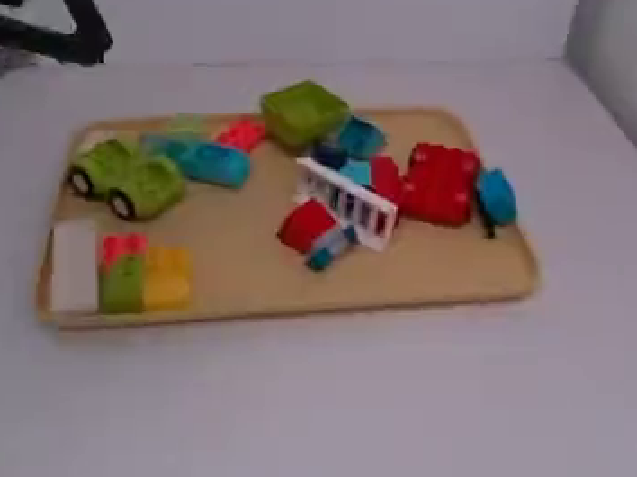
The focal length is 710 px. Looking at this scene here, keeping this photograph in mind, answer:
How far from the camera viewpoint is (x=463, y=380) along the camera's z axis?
1.569ft

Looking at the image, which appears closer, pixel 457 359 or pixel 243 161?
pixel 457 359

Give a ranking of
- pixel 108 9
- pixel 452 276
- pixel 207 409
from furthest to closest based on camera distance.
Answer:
1. pixel 108 9
2. pixel 452 276
3. pixel 207 409

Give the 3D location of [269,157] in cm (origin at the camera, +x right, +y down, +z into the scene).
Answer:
(-4.7, -7.7, 66.0)

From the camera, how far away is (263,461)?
427 mm

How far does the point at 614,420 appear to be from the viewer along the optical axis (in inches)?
18.12

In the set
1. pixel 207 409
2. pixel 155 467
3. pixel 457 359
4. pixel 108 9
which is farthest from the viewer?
pixel 108 9

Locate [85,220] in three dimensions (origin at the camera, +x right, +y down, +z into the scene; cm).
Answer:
(-18.7, -1.5, 56.3)

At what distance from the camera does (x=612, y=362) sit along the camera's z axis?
1.628ft

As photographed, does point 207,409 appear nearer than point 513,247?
Yes

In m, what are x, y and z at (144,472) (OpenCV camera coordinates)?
(-0.101, 0.135, 0.418)

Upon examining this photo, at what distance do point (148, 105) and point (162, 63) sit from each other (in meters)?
0.093

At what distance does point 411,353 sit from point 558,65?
0.505 meters

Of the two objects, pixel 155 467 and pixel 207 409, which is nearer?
pixel 155 467

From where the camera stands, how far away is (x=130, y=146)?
0.616 metres

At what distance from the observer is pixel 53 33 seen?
258 millimetres

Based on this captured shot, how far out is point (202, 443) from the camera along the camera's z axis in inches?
17.10

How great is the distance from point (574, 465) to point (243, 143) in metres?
0.391

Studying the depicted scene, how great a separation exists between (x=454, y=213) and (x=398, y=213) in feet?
0.152

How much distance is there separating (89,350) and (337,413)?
0.174 meters

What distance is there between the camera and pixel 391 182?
589 millimetres

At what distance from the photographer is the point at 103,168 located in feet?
1.930

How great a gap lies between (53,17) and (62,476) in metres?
0.496
